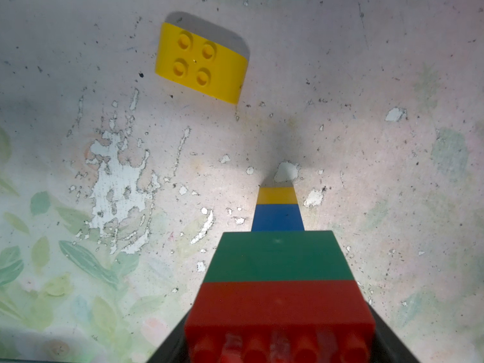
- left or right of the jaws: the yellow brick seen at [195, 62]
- left
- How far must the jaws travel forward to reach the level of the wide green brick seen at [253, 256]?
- 0.6 cm
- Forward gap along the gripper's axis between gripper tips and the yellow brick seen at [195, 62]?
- 10.8 cm
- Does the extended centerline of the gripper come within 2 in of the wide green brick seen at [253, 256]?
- yes
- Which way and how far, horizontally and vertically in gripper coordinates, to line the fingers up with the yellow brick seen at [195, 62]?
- left: 5.6 cm, up: 9.3 cm
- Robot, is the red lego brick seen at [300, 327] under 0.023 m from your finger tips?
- no
